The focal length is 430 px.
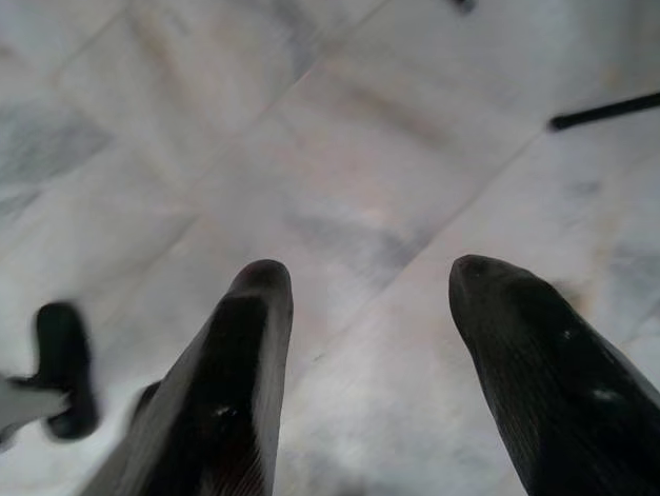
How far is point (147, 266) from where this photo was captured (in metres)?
0.646

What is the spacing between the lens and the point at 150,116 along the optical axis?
0.667 m

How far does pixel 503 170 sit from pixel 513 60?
282mm

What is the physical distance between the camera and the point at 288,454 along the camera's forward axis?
0.634 m

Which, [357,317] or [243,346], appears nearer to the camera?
[243,346]

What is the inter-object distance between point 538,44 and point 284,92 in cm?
56.0

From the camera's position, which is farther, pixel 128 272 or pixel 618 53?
pixel 618 53

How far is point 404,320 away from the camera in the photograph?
2.153 feet

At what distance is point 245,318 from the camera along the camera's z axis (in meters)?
0.069

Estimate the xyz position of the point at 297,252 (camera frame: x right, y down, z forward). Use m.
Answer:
(-0.051, 0.006, 0.658)

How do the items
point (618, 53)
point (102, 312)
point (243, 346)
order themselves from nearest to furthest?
1. point (243, 346)
2. point (102, 312)
3. point (618, 53)

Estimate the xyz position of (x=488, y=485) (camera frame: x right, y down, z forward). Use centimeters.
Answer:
(24.0, 36.0, 64.9)

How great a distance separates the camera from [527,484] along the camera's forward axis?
7.4 centimetres

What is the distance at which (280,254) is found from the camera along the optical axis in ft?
2.152

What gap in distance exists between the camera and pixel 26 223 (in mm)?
646

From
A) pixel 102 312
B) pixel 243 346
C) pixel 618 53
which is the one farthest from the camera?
pixel 618 53

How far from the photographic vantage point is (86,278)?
2.104ft

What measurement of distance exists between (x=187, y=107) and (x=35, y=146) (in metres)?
0.244

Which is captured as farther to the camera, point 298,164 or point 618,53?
point 618,53

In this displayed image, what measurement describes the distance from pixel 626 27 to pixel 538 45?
217 mm

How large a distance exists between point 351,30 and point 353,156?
216 mm

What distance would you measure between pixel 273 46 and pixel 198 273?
383 millimetres

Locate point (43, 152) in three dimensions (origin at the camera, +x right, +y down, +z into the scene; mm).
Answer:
(-447, -150, 657)
